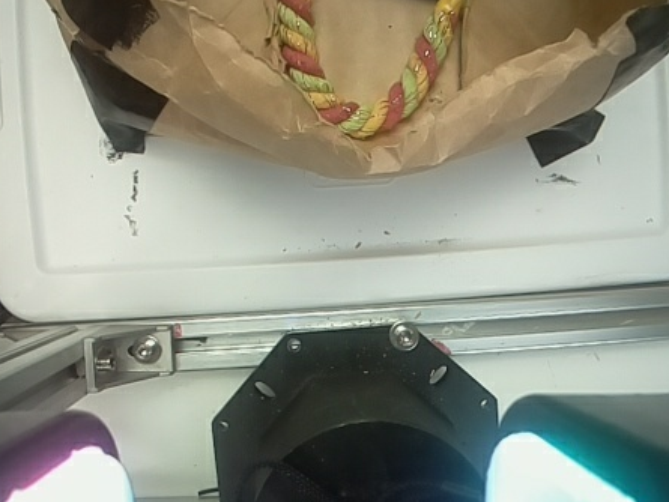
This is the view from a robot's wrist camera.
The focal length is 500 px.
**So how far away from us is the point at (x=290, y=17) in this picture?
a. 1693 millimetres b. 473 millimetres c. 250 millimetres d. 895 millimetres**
c

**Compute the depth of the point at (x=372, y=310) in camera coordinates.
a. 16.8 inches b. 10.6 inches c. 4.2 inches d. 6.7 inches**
b

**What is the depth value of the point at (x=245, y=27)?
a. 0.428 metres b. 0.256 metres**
b

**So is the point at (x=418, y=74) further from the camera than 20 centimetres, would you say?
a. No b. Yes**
b

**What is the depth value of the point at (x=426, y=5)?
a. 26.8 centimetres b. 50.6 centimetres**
a

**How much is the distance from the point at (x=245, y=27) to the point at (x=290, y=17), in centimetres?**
2.5 centimetres

